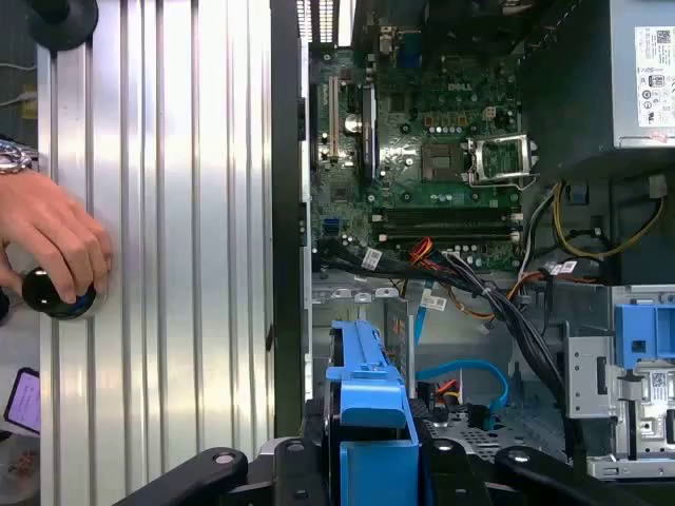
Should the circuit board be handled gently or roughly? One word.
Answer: Gently
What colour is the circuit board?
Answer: Mostly green
What's the depth to the point at (335, 149) in millimetres?
Answer: about 439 mm
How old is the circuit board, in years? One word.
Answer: Unknown
How far is the slatted table at (178, 265) from the dark round knob at (56, 295) in millimetres?
Answer: about 119 mm
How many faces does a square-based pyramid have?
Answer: Five faces
Which one is closer to the lens, the point at (349, 253) or the slatted table at (178, 265), in this image?
Answer: the point at (349, 253)
What's the camera depth reading for the dark round knob at (56, 295) in millimetres?
Answer: about 409 mm
